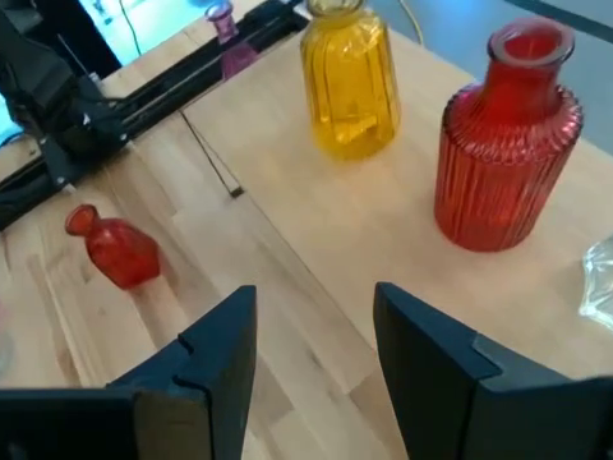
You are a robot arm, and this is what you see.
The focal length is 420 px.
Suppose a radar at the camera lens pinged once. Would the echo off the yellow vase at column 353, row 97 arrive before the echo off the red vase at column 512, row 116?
No.

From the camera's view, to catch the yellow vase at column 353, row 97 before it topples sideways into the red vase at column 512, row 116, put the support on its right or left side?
Right.

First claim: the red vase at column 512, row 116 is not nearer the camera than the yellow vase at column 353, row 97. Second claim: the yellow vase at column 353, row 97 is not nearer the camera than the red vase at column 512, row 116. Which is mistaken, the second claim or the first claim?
The first claim.

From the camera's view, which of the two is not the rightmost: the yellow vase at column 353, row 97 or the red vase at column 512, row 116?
The yellow vase.

